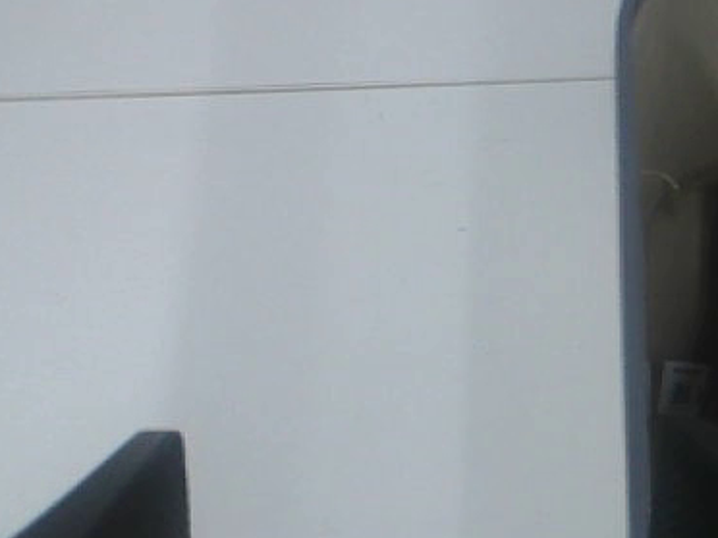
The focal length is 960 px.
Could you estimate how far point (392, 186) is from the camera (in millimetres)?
520

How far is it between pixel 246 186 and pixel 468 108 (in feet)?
0.427

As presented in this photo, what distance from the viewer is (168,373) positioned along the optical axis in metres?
0.519

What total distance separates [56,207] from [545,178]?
0.910 feet

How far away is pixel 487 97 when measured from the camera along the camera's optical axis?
0.522 meters

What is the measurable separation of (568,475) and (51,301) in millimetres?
295

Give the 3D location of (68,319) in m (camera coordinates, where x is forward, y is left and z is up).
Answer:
(0.541, 0.158, -0.027)

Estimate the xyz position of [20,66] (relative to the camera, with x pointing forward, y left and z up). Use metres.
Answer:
(0.598, 0.205, 0.123)

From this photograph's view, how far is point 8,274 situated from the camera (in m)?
0.558

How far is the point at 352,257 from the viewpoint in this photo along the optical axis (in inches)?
20.24

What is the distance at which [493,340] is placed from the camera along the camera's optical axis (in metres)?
0.483

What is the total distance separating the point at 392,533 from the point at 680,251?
0.647ft

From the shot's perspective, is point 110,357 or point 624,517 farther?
point 110,357

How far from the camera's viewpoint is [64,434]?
522 mm

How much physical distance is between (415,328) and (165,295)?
0.140 m

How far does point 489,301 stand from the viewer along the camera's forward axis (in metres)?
0.490

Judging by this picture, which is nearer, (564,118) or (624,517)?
(624,517)

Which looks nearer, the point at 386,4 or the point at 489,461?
the point at 489,461

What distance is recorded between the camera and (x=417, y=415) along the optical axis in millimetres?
482

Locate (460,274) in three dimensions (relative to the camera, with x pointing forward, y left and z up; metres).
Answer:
(0.497, -0.053, -0.003)

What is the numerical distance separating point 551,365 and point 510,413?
0.031 m
